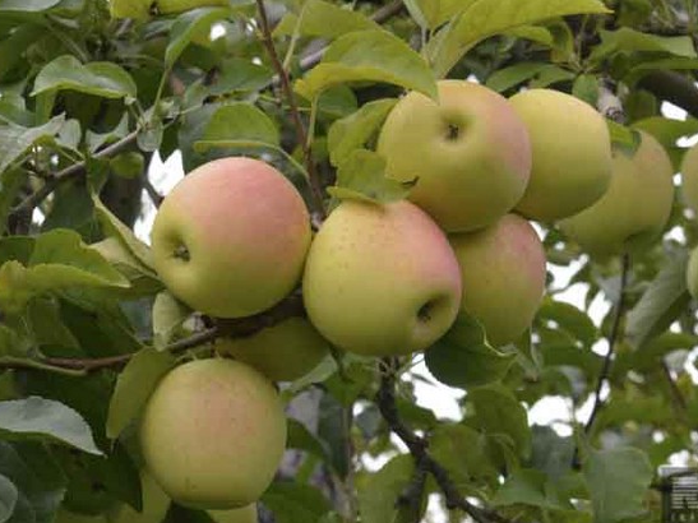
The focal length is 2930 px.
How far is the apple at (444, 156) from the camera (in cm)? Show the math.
Edges: (377, 152), (531, 152)
Actual size ≈ 7.1 cm
Apparent size = 531 - 377 = 154 px
Distance from the camera = focal length × actual size / apparent size = 2930 × 7.1 / 154 = 135.1 cm
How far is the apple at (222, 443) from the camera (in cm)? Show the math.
Edges: (213, 358), (213, 509)
Actual size ≈ 7.0 cm
Apparent size = 509 - 358 = 151 px
Distance from the camera = focal length × actual size / apparent size = 2930 × 7.0 / 151 = 135.8 cm
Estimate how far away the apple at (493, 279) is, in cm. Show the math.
Edges: (502, 216), (502, 346)
Actual size ≈ 6.1 cm
Apparent size = 346 - 216 = 130 px
Distance from the camera = focal length × actual size / apparent size = 2930 × 6.1 / 130 = 137.5 cm
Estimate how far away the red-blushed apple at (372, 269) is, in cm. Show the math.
Edges: (302, 278), (462, 278)
Actual size ≈ 7.2 cm
Apparent size = 462 - 302 = 160 px
Distance from the camera = focal length × actual size / apparent size = 2930 × 7.2 / 160 = 131.8 cm
